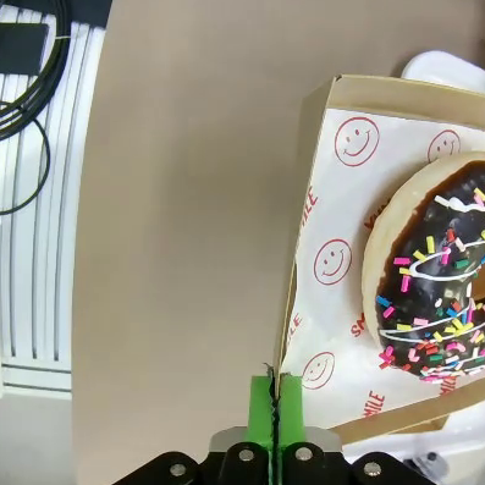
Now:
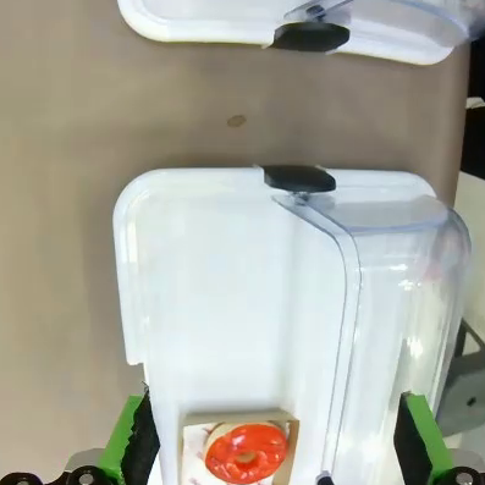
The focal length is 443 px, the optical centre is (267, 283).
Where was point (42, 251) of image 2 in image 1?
[309, 94]
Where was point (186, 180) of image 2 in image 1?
[463, 68]
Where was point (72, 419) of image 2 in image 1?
[268, 304]
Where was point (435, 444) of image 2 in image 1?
on the gripper
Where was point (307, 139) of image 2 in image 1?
out of view
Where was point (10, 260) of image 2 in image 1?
[271, 94]
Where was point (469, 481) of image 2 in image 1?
on the gripper
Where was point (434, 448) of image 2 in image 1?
on the gripper
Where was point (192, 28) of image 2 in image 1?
out of view
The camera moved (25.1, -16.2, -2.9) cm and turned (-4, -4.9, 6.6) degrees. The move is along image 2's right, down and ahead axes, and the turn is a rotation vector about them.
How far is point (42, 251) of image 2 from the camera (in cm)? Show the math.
Same point in image 1: (309, 94)
Lens distortion: too large to triangulate
Depth by eye ≈ 36.8 cm
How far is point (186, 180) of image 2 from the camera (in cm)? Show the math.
Same point in image 1: (463, 68)
Lens distortion: too large to triangulate
Depth by eye ≈ 34.8 cm
